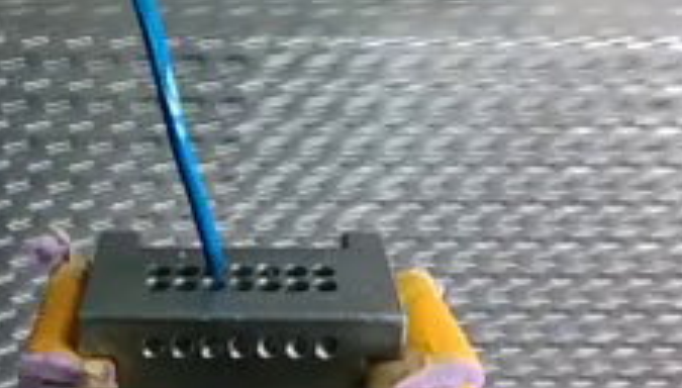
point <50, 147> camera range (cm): 41.7
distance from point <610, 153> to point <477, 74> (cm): 7.8
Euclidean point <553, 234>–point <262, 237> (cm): 14.4
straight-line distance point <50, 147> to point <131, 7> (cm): 7.8
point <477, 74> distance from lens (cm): 43.2
